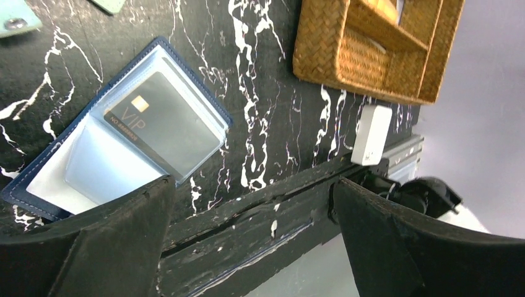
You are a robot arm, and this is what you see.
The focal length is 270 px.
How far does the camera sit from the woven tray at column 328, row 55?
Approx. 10.9 inches

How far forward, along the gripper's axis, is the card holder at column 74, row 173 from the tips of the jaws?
Approx. 0.7 inches

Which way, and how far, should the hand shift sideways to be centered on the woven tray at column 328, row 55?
Right by 3.0 inches

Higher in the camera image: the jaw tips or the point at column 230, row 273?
The jaw tips

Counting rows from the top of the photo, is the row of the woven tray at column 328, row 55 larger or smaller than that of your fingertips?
Smaller

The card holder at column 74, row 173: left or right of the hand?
Left

